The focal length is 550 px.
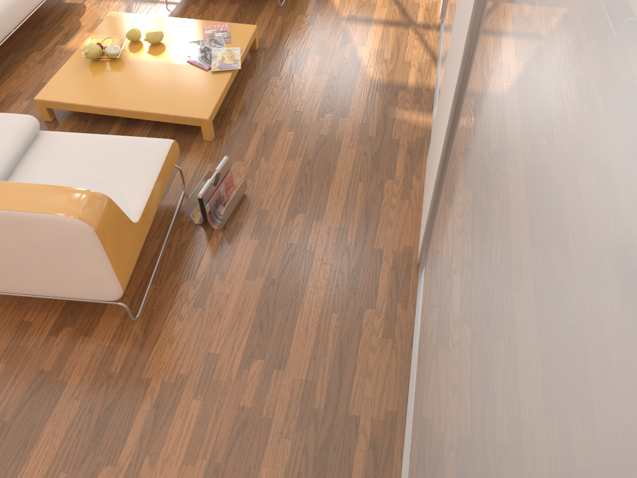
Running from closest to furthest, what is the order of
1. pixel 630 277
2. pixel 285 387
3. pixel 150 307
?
pixel 630 277 → pixel 285 387 → pixel 150 307

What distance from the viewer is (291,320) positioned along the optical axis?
2.27 meters

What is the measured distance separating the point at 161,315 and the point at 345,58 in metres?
2.12

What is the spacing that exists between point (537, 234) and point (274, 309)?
176 centimetres

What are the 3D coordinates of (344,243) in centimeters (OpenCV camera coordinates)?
(12, 2, 254)

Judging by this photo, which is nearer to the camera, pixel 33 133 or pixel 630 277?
pixel 630 277

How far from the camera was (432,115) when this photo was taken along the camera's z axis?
317 cm

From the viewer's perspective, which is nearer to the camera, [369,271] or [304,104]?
[369,271]

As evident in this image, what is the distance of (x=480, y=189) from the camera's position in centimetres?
109

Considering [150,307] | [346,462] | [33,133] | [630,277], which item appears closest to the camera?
[630,277]

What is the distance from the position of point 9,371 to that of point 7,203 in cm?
73

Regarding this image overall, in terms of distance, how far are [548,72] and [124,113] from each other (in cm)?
270

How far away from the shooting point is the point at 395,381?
2.09 metres

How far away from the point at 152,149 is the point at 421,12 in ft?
8.04

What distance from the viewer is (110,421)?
1.99 meters

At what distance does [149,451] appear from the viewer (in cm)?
192

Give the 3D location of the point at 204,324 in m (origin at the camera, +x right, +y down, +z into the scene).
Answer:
(-0.46, 0.35, 2.26)

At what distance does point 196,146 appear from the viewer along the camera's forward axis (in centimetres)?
299

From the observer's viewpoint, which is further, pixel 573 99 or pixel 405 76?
pixel 405 76

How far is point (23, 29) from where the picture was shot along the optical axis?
3.81 metres

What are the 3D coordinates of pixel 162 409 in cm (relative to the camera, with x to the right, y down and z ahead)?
(-57, 62, 202)

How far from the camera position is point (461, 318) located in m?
1.10

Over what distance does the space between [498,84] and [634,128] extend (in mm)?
688
